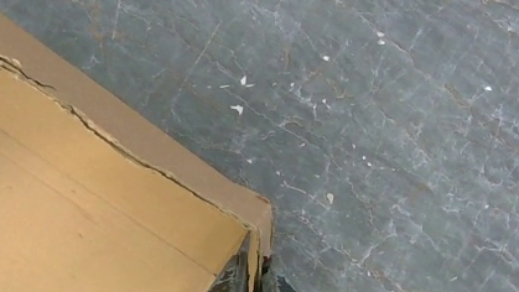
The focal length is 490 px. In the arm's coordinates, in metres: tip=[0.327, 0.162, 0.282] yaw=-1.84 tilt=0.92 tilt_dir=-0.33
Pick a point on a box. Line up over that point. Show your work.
Box: at (39, 219)
Where the gripper would land: (230, 241)
Gap right in the image ≈ -0.156 m
Gap up in the image ≈ 0.018 m
Image right, in the arm's axes = (cos(yaw), sin(yaw)) = (cos(-1.84), sin(-1.84)) = (-0.266, -0.964)
Image up, in the arm's axes = (-sin(yaw), cos(yaw)) = (0.964, -0.266)
Move = gap right × image right + gap up × image up = -0.156 × (-0.266, -0.964) + 0.018 × (0.964, -0.266) = (0.059, 0.146) m
New position = tip + move = (0.327, 0.162) + (0.059, 0.146) = (0.386, 0.308) m
Length of the move = √(0.059² + 0.146²) = 0.157 m
Lined up already (within 0.02 m)? 0.157 ≥ 0.02, so no
